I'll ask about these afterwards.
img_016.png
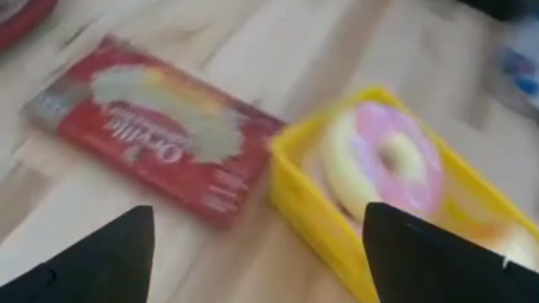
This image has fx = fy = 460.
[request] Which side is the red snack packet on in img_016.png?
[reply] left
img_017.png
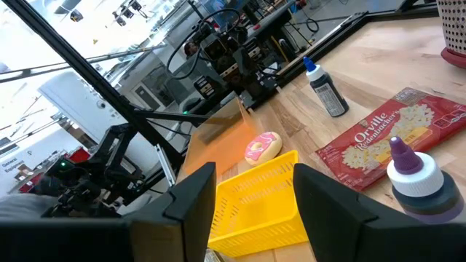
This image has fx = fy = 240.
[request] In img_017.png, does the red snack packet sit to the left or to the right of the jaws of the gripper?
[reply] right
